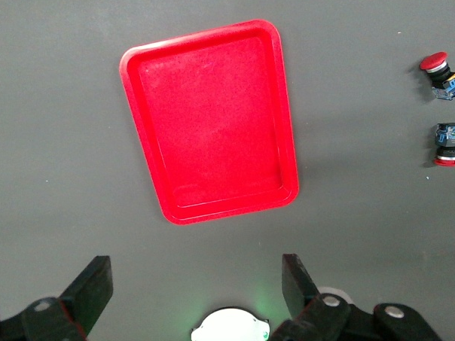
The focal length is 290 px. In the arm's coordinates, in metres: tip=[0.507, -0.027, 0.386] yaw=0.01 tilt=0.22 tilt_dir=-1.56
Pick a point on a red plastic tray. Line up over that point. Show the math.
Red plastic tray: pixel (206, 92)
Going straight down, the gripper lands at: (210, 132)
Gap right in the image ≈ -0.004 m
Gap up in the image ≈ 0.073 m
Image right, in the arm's axes = (cos(yaw), sin(yaw)) = (cos(0.01), sin(0.01)) = (1.000, 0.010)
Image up, in the arm's axes = (-sin(yaw), cos(yaw)) = (-0.010, 1.000)
Move = gap right * image right + gap up * image up = -0.004 * (1.000, 0.010) + 0.073 * (-0.010, 1.000) = (-0.005, 0.073) m
Goal = tip + move = (0.507, -0.027) + (-0.005, 0.073) = (0.502, 0.046) m
Distance to move = sqrt((-0.005)^2 + 0.073^2) = 0.073 m
Lined up already (within 0.02 m)? 0.073 >= 0.02, so no
